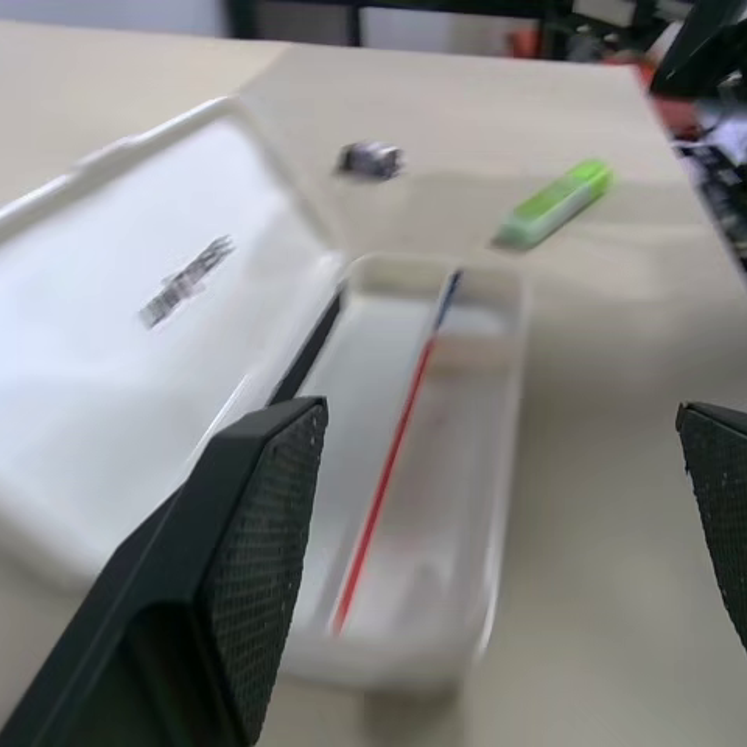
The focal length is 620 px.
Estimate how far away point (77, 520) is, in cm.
14.8
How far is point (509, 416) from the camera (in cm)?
23.2
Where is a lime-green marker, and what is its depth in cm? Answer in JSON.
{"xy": [556, 201], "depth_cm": 36.1}
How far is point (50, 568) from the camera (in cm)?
13.8
